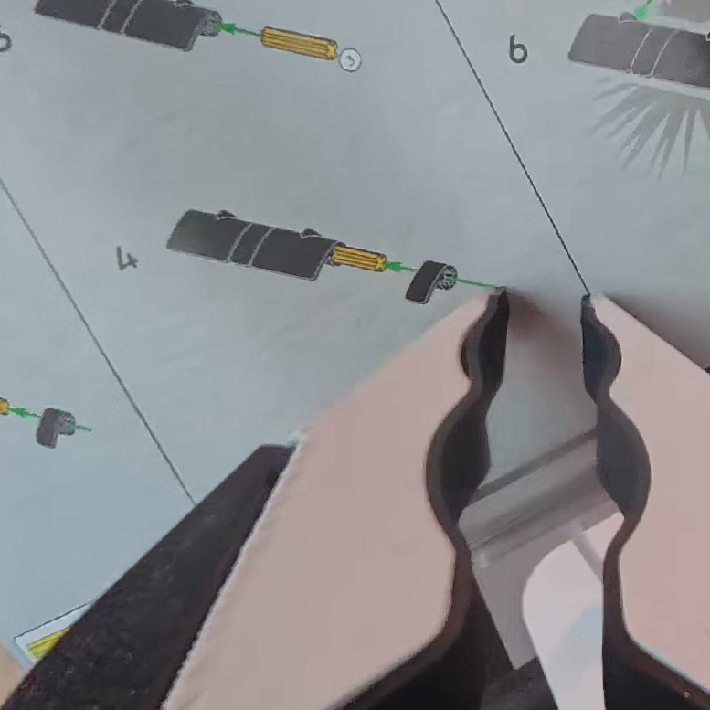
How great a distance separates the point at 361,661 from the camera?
0.07 m

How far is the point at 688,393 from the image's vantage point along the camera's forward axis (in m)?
0.10

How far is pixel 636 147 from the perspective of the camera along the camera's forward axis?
13.2cm

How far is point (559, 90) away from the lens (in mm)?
134

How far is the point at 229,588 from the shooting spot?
0.08m

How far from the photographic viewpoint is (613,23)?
0.427 feet

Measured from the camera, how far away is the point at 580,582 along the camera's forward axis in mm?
325

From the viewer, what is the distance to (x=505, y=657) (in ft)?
1.06
